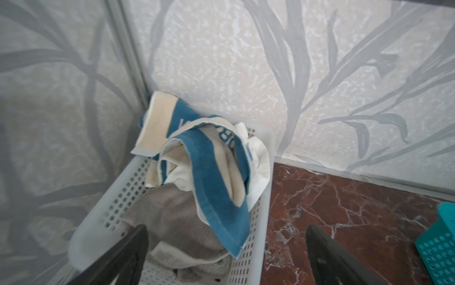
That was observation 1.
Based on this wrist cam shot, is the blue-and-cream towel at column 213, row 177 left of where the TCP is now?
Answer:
Yes
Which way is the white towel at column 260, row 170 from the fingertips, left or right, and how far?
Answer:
Right: 2.7 inches
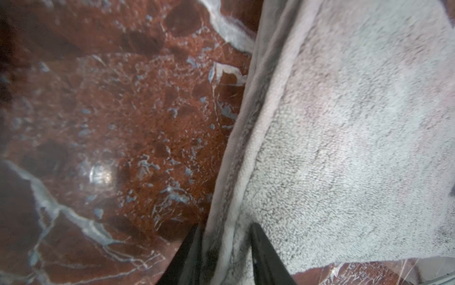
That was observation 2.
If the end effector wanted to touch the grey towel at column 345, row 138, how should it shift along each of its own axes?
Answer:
Right: 2.9 inches / up: 1.8 inches / forward: 1.0 inches
